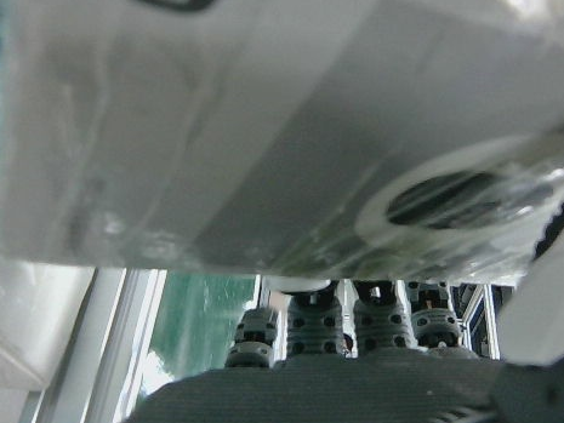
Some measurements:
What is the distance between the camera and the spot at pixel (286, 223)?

It's roughly 11.1 centimeters from the lens.

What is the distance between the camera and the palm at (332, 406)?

It's roughly 8.1 centimeters from the lens.

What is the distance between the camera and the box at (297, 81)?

It's roughly 7.8 centimeters from the lens.

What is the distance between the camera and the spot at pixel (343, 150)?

It's roughly 9.1 centimeters from the lens.

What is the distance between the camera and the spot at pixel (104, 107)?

It's roughly 8.1 centimeters from the lens.

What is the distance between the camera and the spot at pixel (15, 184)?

It's roughly 9.6 centimeters from the lens.

